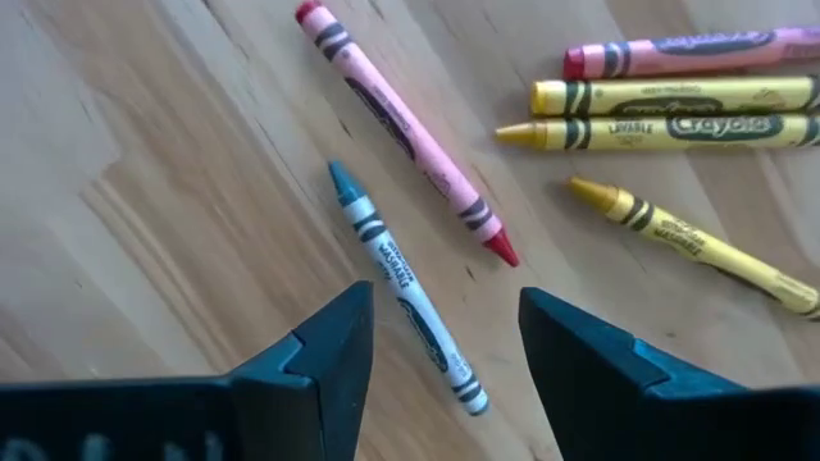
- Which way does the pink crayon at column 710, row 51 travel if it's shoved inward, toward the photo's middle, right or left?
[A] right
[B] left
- B
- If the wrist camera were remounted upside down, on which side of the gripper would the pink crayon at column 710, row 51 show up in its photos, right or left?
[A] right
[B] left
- B
